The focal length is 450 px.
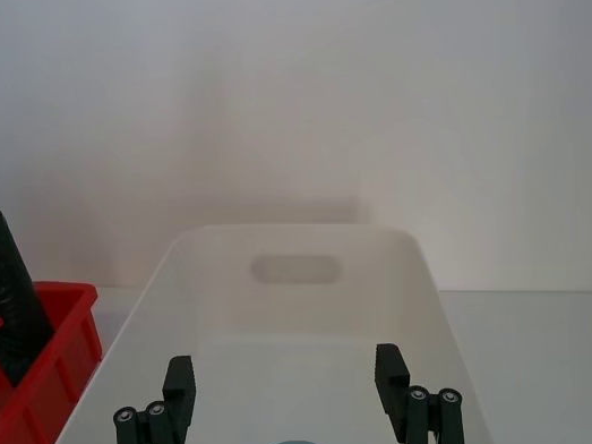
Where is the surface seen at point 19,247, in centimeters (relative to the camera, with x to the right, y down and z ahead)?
(-31.0, 2.9, 48.4)

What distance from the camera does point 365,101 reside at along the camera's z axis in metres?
0.387

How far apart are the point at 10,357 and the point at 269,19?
33.1cm

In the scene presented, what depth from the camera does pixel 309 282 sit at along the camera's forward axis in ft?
1.288

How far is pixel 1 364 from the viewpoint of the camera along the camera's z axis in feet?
1.063

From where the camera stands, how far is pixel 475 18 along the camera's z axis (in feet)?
1.153

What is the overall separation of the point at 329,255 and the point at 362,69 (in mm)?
158

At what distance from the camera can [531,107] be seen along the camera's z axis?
381 mm

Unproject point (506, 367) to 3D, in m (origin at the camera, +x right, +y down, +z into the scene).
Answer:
(0.177, 0.122, 0.380)

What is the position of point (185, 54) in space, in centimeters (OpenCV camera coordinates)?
(-9.5, -14.3, 37.7)

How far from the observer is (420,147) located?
1.327 ft

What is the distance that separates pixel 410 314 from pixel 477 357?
9.6cm

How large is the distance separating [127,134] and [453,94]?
29.4 centimetres

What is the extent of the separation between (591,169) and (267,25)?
1.011 feet

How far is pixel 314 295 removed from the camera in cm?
39.7

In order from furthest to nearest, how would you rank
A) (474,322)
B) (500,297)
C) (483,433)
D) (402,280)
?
(500,297) → (474,322) → (402,280) → (483,433)

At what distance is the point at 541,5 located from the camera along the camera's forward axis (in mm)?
344

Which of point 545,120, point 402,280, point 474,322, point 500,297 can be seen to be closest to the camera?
point 402,280

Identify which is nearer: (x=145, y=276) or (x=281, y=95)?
(x=281, y=95)

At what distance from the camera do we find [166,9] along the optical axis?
14.19 inches

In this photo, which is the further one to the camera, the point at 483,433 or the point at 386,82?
the point at 386,82

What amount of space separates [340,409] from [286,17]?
312mm

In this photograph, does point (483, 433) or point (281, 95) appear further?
point (281, 95)
